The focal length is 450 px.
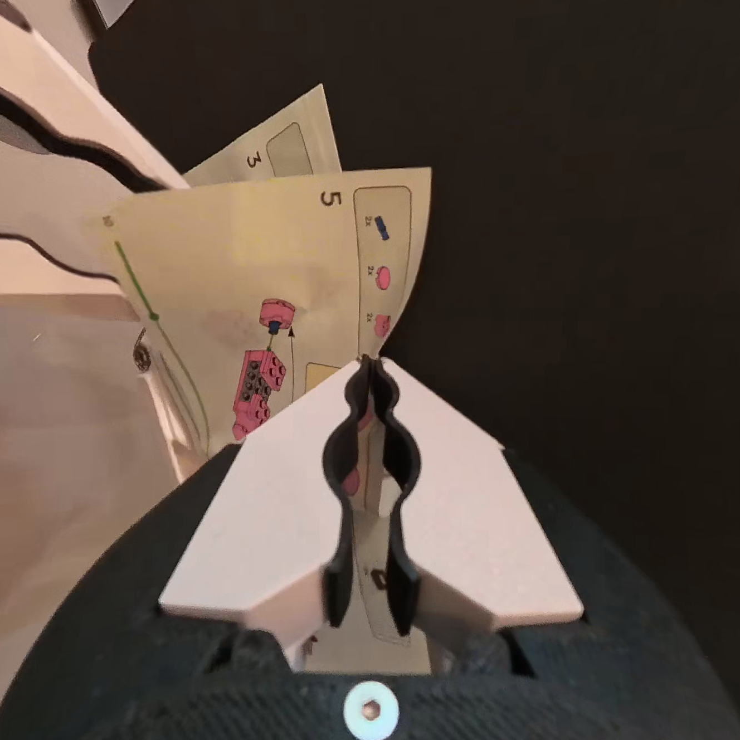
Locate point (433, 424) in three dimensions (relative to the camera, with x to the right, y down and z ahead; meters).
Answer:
(0.014, 0.013, 0.101)

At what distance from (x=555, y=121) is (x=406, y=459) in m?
0.088

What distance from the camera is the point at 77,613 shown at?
0.062 meters

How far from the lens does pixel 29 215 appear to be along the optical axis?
0.308 metres

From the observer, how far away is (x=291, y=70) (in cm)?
15.5

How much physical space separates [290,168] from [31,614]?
330 millimetres

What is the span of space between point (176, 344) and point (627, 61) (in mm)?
163

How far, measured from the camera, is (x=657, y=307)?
0.103 metres

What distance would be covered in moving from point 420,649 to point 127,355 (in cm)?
28.3

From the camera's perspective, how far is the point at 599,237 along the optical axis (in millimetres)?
109

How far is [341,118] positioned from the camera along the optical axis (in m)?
0.147

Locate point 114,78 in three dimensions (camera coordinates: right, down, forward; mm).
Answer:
(-111, -125, 205)

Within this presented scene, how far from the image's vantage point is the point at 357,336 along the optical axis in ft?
0.502

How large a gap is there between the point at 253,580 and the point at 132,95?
0.714 feet

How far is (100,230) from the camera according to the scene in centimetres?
16.9

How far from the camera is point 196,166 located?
0.614ft

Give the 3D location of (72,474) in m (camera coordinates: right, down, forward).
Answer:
(-0.206, 0.073, 0.307)

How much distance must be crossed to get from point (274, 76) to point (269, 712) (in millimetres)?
178
